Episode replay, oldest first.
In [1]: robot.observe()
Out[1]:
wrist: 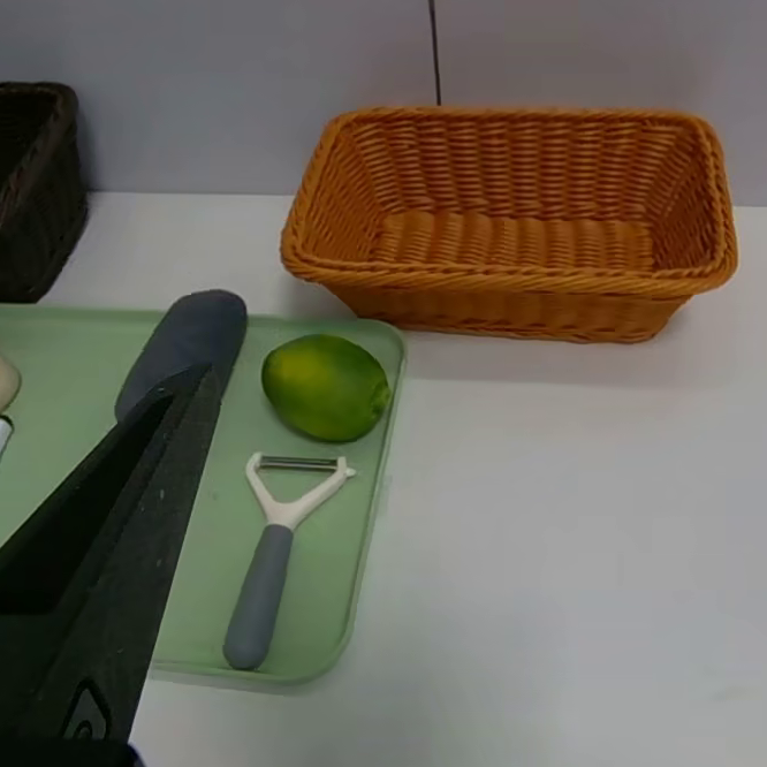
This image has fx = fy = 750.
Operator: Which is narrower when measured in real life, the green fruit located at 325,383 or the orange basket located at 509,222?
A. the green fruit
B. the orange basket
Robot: A.
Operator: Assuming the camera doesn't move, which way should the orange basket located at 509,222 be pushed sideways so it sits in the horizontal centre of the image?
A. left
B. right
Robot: A.
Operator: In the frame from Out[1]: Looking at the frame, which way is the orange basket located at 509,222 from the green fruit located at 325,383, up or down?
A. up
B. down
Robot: A.
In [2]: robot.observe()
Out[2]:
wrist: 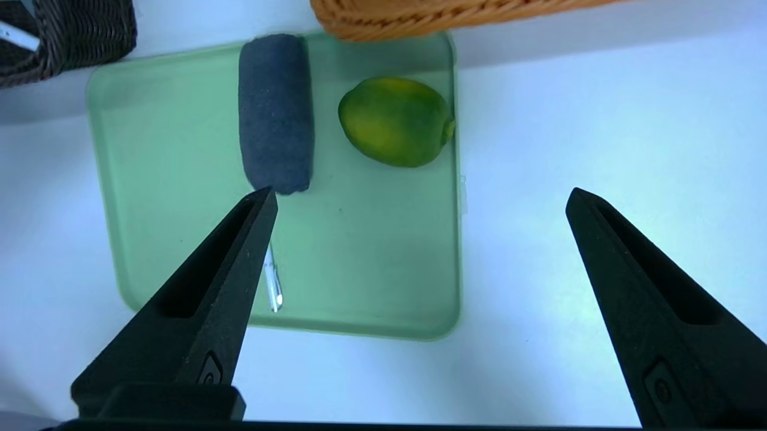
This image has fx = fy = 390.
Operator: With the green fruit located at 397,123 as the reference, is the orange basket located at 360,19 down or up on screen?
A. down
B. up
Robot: B.
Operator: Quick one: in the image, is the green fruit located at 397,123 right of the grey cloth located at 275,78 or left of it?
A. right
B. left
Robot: A.
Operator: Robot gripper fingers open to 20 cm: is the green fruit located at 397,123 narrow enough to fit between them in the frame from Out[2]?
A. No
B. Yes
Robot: B.
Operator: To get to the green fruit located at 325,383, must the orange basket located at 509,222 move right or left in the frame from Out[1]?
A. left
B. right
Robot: A.
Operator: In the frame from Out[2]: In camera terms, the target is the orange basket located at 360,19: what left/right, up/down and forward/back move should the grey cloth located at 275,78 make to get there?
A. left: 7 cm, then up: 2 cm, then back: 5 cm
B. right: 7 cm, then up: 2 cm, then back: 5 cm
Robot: B.
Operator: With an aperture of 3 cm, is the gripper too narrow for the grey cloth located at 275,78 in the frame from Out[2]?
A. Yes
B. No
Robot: A.
